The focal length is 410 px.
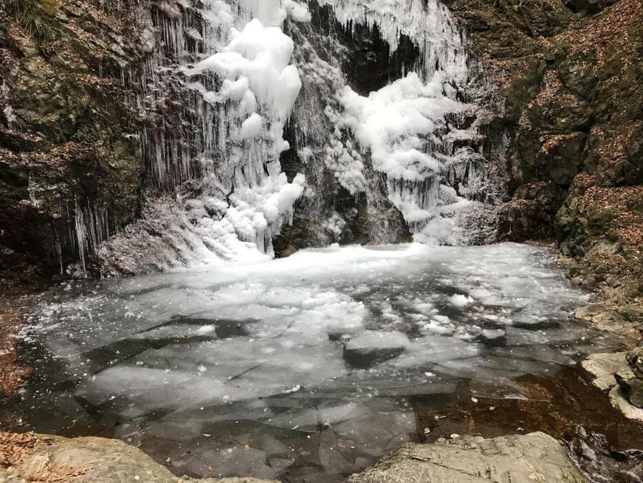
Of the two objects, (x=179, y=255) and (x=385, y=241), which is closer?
(x=179, y=255)

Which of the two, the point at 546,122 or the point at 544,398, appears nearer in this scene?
the point at 544,398

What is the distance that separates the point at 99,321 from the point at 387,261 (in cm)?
488

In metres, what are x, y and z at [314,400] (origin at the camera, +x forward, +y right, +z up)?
(3.36, -0.06, -1.31)

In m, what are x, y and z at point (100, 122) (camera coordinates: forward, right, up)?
(6.90, -3.73, 2.01)

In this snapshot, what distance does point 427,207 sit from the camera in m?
9.96

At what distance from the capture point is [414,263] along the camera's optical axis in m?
7.66

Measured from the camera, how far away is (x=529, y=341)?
4.36 m

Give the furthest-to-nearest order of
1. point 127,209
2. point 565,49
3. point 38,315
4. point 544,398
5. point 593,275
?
1. point 565,49
2. point 127,209
3. point 593,275
4. point 38,315
5. point 544,398

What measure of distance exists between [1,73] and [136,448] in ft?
20.0

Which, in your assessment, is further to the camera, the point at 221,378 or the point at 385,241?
the point at 385,241

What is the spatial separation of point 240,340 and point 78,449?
2.10 metres

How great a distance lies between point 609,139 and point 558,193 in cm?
169

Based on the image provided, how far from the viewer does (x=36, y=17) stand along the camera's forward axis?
6316 mm

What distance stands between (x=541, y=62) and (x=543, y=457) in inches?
372

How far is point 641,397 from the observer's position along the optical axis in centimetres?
321

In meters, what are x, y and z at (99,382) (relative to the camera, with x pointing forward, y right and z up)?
(3.64, -1.98, -1.25)

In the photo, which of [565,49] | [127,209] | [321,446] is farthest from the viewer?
[565,49]

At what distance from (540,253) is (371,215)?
361 cm

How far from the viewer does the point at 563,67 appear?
28.7ft

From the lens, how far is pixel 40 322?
4836 mm

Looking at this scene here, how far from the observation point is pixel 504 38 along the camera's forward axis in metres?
11.2

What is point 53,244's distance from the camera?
20.9ft
